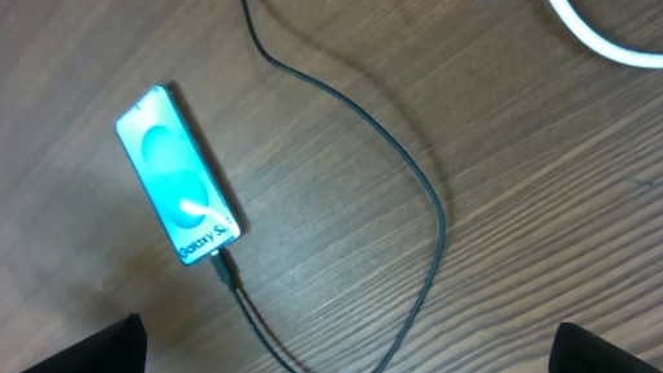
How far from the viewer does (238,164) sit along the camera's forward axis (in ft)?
1.134

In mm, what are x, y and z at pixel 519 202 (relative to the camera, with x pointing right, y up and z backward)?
(122, -10, -268)

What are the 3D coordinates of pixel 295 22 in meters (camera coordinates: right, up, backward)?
(-0.026, 0.123, -0.318)

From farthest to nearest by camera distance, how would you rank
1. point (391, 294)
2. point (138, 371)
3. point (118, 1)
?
point (118, 1) > point (391, 294) > point (138, 371)

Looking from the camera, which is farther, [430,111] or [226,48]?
[226,48]

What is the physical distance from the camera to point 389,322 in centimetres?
30.7

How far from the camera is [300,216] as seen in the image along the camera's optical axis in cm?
32.8

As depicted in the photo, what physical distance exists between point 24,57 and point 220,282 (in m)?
0.310

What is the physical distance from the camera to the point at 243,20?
1.098 ft

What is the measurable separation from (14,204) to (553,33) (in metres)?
0.525

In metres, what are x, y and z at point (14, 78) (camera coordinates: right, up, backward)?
(-0.323, 0.110, -0.441)

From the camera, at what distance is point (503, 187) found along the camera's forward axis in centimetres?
27.1

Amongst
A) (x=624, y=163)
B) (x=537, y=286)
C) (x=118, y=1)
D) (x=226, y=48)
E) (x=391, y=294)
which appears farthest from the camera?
(x=118, y=1)

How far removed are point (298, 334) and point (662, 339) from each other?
24.5 cm

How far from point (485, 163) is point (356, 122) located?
0.308ft

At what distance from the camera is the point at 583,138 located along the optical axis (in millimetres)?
251

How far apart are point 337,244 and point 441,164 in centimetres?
9.8

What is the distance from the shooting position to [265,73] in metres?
0.330

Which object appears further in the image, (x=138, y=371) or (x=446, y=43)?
(x=446, y=43)

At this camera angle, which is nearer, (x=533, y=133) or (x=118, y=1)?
(x=533, y=133)

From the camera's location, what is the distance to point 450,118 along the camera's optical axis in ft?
0.920

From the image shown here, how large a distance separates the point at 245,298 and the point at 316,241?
0.084 metres

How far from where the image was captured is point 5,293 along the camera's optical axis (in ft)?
1.548
